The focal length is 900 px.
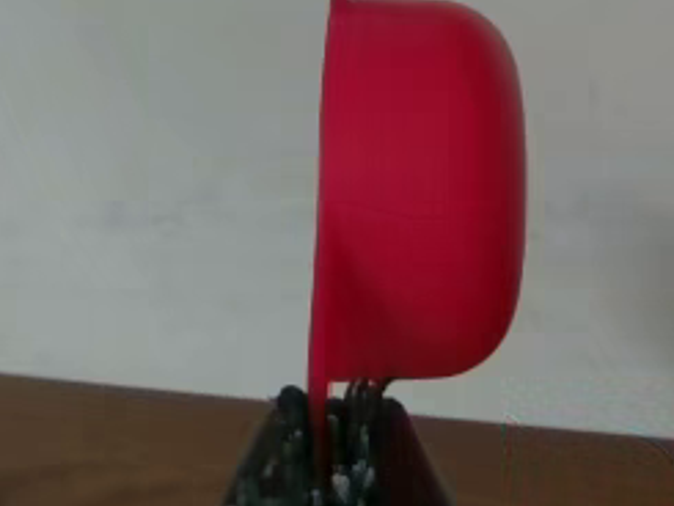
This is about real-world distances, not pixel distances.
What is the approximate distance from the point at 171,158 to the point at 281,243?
7.7 centimetres

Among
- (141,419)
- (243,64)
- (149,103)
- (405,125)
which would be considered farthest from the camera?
(141,419)

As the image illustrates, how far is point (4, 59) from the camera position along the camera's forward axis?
1.614 ft

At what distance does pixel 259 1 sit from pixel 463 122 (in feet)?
1.08

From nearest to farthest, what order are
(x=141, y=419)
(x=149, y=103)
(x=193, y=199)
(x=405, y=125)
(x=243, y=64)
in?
(x=405, y=125), (x=243, y=64), (x=149, y=103), (x=193, y=199), (x=141, y=419)

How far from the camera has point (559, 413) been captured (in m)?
0.49

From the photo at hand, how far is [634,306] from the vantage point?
1.417ft

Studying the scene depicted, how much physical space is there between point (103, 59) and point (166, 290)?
6.24 inches

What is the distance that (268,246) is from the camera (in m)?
0.50

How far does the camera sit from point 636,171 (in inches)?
15.24

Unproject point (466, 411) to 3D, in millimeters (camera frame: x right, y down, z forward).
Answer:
(72, 88, 517)

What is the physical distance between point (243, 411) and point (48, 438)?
0.15 meters

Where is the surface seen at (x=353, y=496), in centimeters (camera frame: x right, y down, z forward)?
(0.1, 2.1, 8.0)

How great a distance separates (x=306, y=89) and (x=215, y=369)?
0.23 meters

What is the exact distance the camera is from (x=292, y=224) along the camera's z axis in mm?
483

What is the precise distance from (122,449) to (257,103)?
27.2 centimetres

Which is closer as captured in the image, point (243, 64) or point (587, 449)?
point (243, 64)

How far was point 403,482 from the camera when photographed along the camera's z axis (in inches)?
3.11

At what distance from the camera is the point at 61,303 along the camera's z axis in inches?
24.23

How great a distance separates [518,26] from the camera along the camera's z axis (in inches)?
14.35

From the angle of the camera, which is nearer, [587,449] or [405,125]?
[405,125]

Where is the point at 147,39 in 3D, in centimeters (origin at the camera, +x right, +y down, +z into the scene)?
(-9.7, -10.8, 44.2)

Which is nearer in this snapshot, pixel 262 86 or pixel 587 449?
pixel 262 86
